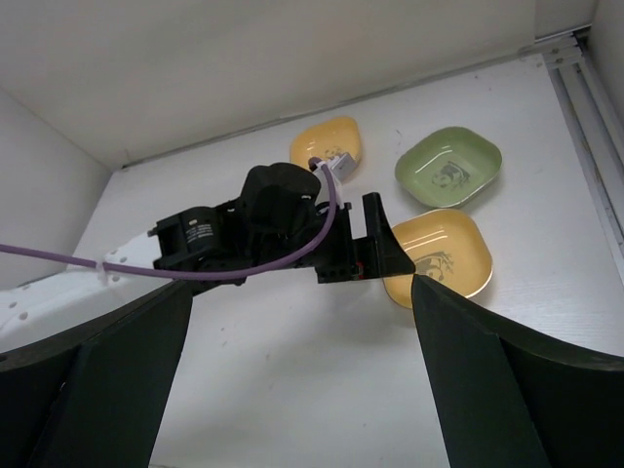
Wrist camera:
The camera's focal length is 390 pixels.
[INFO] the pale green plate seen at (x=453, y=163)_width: 140 millimetres.
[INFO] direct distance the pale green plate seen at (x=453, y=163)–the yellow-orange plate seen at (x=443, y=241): 148 millimetres.
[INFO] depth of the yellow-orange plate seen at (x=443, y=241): 558 millimetres.
